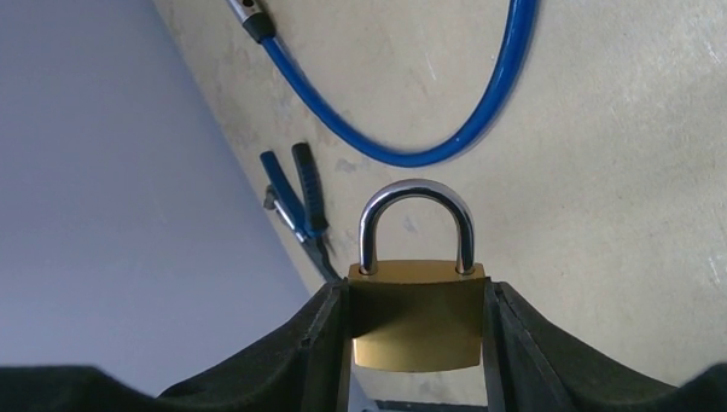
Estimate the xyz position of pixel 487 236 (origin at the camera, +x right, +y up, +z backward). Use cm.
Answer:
(9.0, -2.2, -37.2)

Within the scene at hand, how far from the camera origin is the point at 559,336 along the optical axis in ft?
0.33

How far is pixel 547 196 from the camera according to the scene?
308mm

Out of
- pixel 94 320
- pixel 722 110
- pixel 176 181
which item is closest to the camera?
pixel 722 110

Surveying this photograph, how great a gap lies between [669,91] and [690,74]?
0.040ft

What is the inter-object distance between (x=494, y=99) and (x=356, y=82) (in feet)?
0.52

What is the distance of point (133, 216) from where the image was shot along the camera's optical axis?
73.2cm

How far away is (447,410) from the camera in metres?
0.54

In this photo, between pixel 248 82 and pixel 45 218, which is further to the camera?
pixel 45 218

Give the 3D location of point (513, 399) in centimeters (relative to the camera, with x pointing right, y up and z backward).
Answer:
(3.2, -4.1, -10.9)

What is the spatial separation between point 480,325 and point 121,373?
648 mm

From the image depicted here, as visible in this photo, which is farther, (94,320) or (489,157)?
(94,320)

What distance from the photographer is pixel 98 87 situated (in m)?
0.76

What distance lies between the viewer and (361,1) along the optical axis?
15.02 inches

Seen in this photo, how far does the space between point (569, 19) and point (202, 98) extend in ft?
2.16

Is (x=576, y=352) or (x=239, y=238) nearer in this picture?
(x=576, y=352)

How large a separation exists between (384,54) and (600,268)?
21.3 centimetres

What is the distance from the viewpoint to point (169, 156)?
770 mm

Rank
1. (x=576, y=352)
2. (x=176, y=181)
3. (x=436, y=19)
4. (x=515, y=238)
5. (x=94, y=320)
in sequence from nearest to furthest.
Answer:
(x=576, y=352), (x=436, y=19), (x=515, y=238), (x=94, y=320), (x=176, y=181)

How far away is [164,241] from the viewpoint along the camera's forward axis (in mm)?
736

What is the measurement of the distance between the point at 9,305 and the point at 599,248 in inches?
26.13

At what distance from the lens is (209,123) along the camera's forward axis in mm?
803

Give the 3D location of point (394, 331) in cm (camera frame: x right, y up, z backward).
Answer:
(0.9, -3.4, -14.4)
